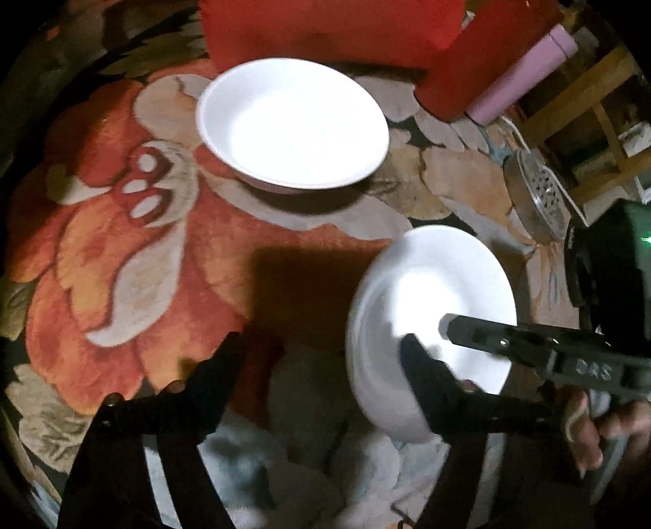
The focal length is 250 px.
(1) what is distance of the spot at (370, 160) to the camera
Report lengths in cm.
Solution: Close to 12.6 cm.
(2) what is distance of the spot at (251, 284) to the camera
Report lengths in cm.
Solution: Close to 13.9 cm.
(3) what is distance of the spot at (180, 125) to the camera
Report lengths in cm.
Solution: Close to 14.5 cm.
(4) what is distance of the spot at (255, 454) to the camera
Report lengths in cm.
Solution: Close to 11.6 cm.
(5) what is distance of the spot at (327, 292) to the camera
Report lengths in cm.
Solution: Close to 15.1 cm.
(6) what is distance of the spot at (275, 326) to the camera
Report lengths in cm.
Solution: Close to 13.8 cm.
